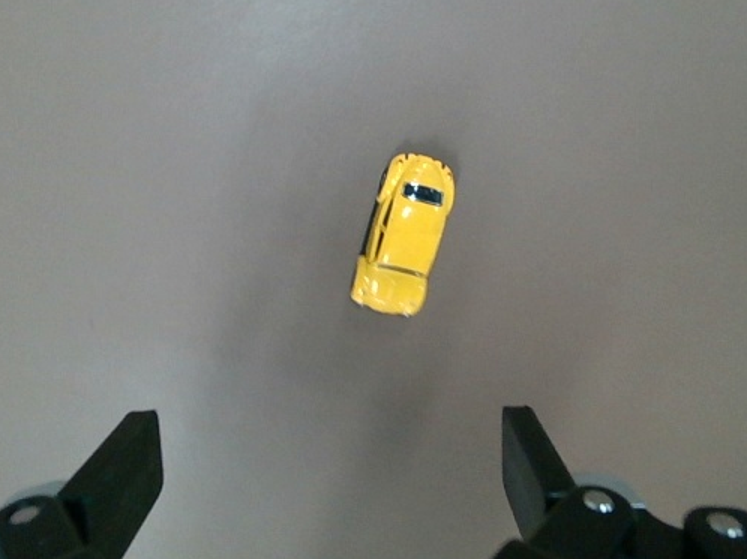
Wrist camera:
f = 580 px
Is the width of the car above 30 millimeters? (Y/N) Y
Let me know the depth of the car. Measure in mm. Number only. 367
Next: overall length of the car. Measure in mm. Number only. 108
